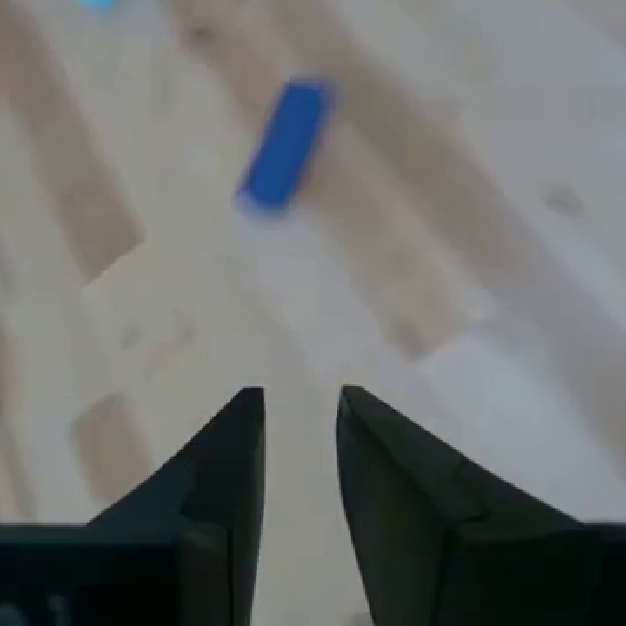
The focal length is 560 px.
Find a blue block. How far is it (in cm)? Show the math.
Pixel: (286, 143)
Opposite edges: (260, 209), (315, 79)
Apparent size = √((315 - 260)² + (209 - 79)²) = 141 px
True size ≈ 8.4 cm
Distance = focal length · true size / apparent size = 560 · 8.4 / 141 = 33.4 cm
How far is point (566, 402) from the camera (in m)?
0.241
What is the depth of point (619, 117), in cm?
27.3
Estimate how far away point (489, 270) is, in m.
0.270
